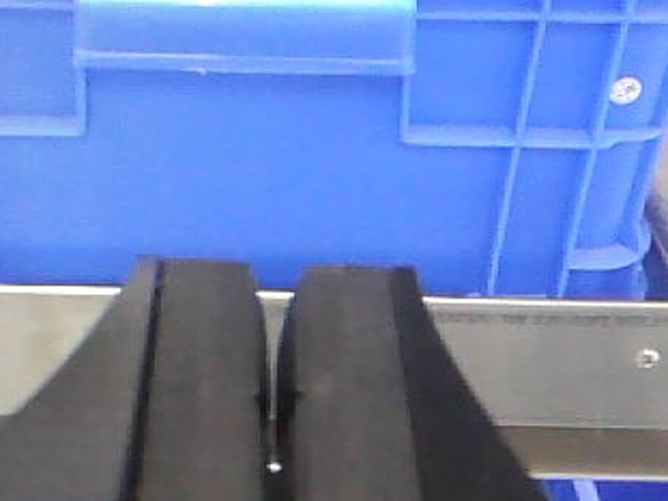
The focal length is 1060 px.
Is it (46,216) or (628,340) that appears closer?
(46,216)

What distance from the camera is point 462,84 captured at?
1.149 ft

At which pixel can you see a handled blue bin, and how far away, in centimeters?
(243,1), 31.1 centimeters

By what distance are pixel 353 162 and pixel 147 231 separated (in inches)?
3.16

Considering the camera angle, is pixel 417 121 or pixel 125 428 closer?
pixel 125 428

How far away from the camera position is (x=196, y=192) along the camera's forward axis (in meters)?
0.373

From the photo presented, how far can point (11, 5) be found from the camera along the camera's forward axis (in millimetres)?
318

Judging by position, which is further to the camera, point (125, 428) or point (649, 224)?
point (649, 224)

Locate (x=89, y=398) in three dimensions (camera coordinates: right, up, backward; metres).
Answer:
(-0.021, -0.013, -0.093)

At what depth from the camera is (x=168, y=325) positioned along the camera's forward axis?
108 mm

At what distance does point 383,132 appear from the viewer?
0.360m

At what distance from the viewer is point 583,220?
39.5 cm

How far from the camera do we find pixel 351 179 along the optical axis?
373mm

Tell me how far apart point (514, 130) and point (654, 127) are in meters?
0.050

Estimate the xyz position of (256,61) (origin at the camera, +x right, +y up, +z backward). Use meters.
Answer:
(-0.024, 0.058, -0.322)

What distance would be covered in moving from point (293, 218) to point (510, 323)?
3.57 inches

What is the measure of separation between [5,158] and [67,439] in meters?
0.293

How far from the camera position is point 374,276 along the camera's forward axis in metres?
0.120
